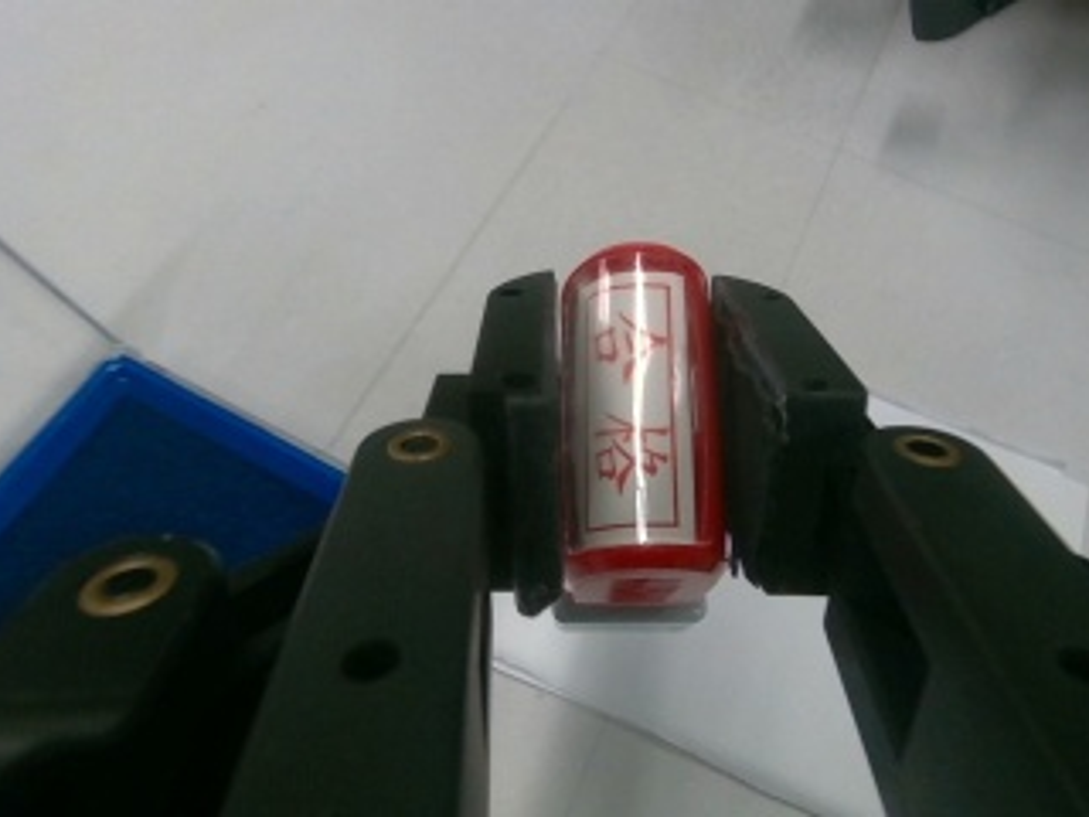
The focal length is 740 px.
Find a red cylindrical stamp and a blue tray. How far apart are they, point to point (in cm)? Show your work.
Red cylindrical stamp: pixel (638, 379), depth ≈ 10.2 cm
Blue tray: pixel (144, 464), depth ≈ 17.1 cm
Offset across the image ≈ 11.1 cm
Depth offset = 17.1 − 10.2 = 6.9 cm
Straight-line distance = √(offset across the image² + depth offset²) = √(11.1² + 6.9²) = 13.1 cm
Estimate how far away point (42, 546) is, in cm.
16.1
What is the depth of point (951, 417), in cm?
21.4
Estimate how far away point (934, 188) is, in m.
0.256
